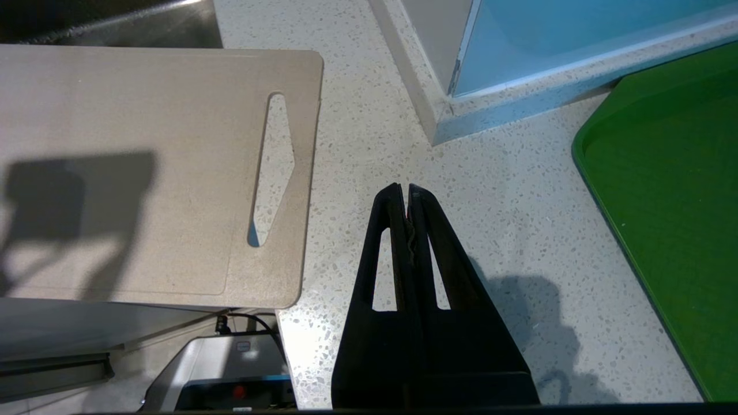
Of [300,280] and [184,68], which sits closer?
[300,280]

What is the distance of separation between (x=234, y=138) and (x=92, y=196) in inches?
5.45

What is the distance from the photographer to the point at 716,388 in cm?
27.4

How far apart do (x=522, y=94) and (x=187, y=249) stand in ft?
1.052

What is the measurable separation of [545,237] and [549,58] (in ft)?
0.491

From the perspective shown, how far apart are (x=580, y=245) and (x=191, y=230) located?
340 mm

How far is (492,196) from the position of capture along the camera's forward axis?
0.335 metres

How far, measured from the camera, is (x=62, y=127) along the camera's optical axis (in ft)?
1.170

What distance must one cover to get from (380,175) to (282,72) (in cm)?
15.1

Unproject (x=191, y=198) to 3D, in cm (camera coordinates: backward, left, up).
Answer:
(-33.3, 16.5, 0.8)

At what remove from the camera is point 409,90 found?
0.363m

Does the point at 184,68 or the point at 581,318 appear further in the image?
the point at 184,68

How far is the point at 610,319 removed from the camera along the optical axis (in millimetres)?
297

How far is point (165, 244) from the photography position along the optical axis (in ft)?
1.047

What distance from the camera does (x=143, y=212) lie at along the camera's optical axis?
0.329 meters

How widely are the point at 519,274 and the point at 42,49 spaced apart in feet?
1.730

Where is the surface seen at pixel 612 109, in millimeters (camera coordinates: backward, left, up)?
(-340, -223, 92)

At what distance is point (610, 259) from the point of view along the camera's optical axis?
31.3 cm

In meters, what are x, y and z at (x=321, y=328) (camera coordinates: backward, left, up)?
(-0.302, 0.042, -0.099)

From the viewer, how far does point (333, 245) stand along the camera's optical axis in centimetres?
32.3
